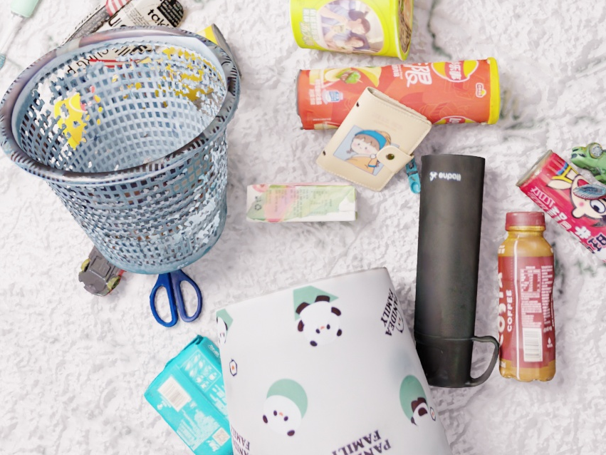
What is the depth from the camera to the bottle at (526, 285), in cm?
69.3
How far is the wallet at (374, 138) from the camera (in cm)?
70.9
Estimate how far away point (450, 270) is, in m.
0.668
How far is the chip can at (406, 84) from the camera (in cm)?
71.9
